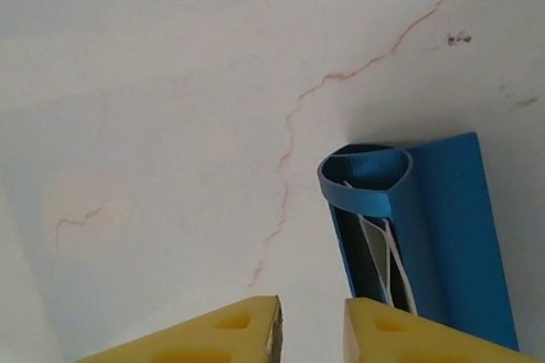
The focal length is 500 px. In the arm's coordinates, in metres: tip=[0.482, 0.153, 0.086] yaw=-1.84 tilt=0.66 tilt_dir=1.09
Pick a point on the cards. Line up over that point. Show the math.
Cards: pixel (378, 252)
Going straight down, the gripper lands at: (399, 243)
Offset right in the picture ≈ -0.006 m
Offset up in the picture ≈ -0.006 m
Picture right, in the arm's axes = (cos(yaw), sin(yaw)) = (cos(-1.84), sin(-1.84)) = (-0.266, -0.964)
Picture up, in the arm's axes = (-sin(yaw), cos(yaw)) = (0.964, -0.266)
Move = offset right × picture right + offset up × picture up = -0.006 × (-0.266, -0.964) + (-0.006) × (0.964, -0.266) = (-0.004, 0.007) m
Target = tip + move = (0.482, 0.153) + (-0.004, 0.007) = (0.478, 0.160) m
Distance to move = √((-0.004)² + 0.007²) = 0.008 m
Lined up before the move (within 0.02 m)? 0.008 < 0.02, so yes
